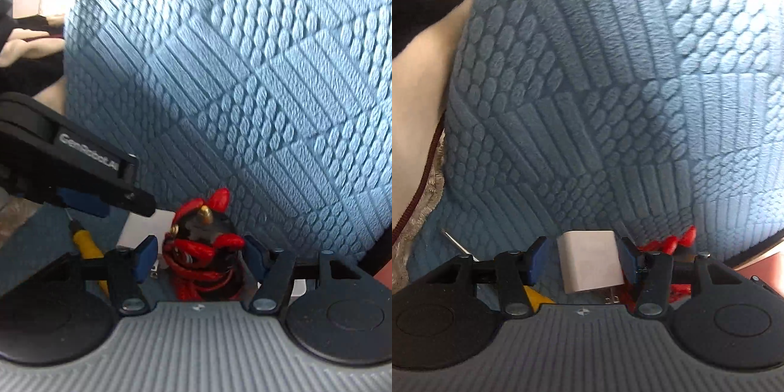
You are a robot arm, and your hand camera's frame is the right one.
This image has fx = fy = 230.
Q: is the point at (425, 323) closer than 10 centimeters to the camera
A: Yes.
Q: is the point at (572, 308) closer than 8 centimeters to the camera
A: Yes.
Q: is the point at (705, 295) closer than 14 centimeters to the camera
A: Yes.
